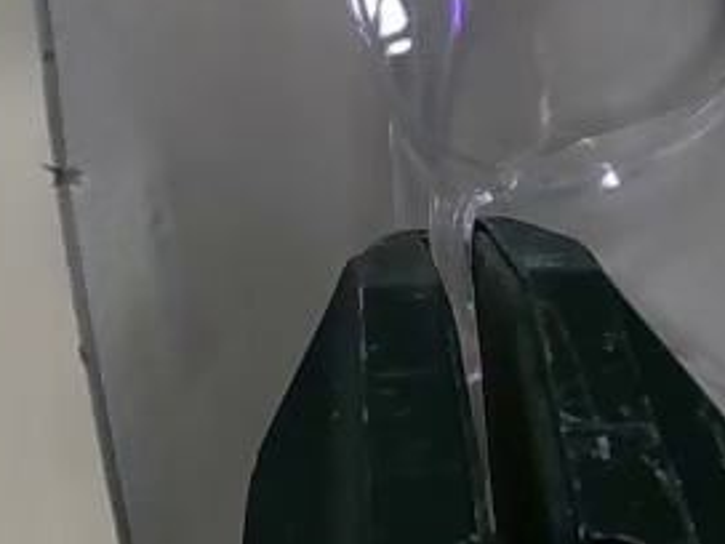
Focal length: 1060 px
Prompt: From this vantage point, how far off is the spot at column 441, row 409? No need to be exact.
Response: 7 centimeters

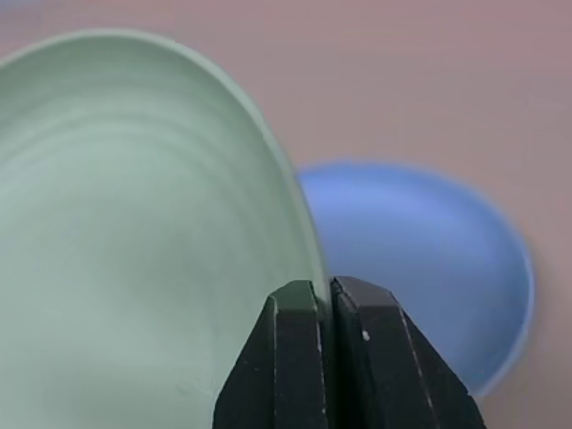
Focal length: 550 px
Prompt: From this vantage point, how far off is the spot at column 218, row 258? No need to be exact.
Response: 13 centimeters

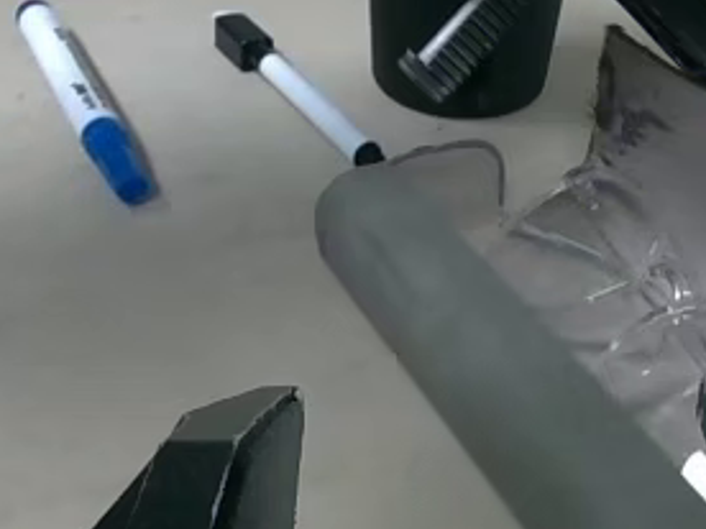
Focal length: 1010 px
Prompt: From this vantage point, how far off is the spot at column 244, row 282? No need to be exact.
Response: 25 centimeters

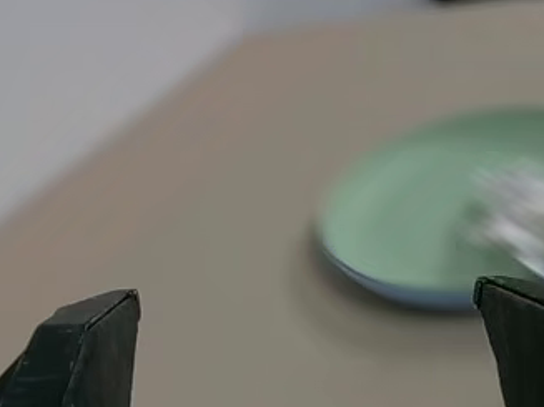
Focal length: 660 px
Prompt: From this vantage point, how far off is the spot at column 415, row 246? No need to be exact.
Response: 40 centimeters

